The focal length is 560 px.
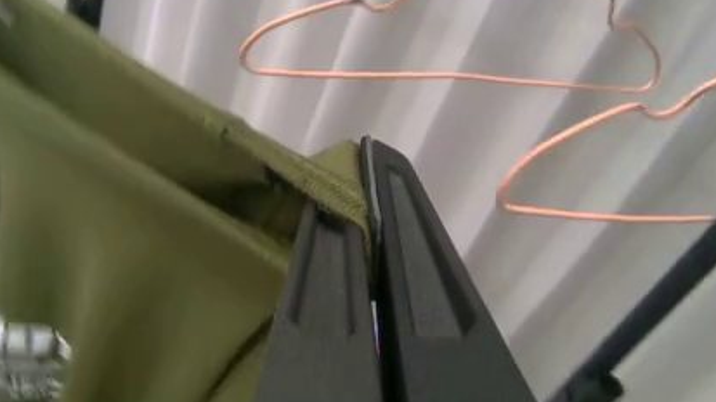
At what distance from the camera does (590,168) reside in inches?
42.17

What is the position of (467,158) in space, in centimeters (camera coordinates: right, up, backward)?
(22.5, 9.2, -119.3)

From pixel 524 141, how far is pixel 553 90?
10.6 cm

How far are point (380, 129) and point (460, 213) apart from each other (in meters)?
0.251

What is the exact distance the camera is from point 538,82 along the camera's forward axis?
1.046 meters

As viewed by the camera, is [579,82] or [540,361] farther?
[540,361]

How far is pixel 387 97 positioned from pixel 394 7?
19.6 cm

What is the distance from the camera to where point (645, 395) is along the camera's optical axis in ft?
3.892

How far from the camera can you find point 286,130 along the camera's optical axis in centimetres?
135.4

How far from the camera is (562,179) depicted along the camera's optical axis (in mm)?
1099

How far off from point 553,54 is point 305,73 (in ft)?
1.750

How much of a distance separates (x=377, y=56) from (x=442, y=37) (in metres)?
0.150

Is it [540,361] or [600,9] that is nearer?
[600,9]

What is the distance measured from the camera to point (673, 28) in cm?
94.7

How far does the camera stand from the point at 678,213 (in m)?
1.046

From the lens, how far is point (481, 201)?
1.185 m

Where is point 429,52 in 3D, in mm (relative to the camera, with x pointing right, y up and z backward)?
(143, 306, -1146)

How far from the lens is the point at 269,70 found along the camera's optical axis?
1.300 metres

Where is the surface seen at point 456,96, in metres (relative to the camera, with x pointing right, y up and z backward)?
(0.196, 0.214, -1.138)

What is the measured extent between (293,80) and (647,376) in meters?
0.979
